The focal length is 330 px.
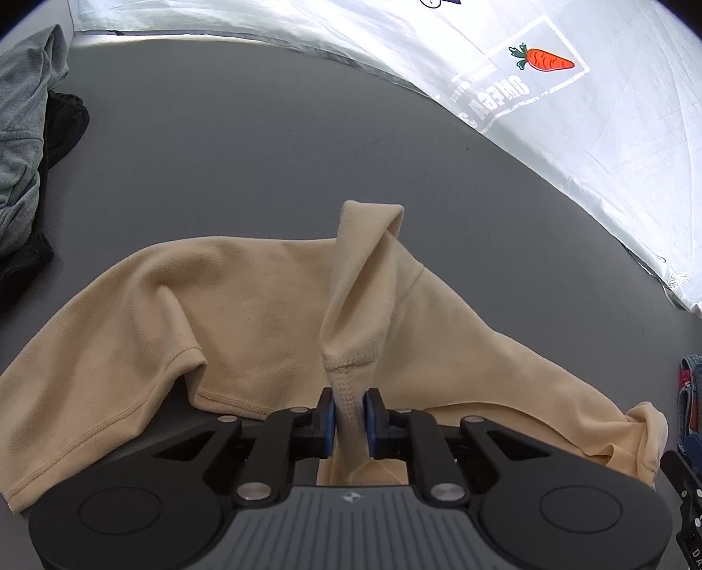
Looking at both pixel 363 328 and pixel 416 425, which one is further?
pixel 363 328

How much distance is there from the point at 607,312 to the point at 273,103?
1.596ft

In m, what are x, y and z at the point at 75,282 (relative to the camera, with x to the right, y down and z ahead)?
(-0.194, -0.027, 0.169)

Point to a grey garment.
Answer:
[22,132]

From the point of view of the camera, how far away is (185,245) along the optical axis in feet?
0.62

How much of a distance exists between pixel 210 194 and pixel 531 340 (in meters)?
0.31

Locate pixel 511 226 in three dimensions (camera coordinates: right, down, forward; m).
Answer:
(0.180, -0.105, 0.323)

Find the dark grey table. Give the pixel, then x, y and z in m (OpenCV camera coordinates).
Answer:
[263,145], at (-0.077, -0.156, 0.255)

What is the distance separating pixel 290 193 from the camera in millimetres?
245

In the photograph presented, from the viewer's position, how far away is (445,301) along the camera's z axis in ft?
0.62

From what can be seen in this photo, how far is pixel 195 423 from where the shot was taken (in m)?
0.17

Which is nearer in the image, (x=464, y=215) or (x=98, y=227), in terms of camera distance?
(x=98, y=227)

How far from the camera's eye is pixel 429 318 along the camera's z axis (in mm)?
187

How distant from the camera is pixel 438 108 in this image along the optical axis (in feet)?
1.20

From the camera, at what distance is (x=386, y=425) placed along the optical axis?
4.10 inches

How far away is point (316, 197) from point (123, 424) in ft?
0.71

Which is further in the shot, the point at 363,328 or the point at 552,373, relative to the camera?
the point at 552,373

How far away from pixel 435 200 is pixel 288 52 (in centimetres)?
29.5

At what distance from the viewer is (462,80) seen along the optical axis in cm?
31.1
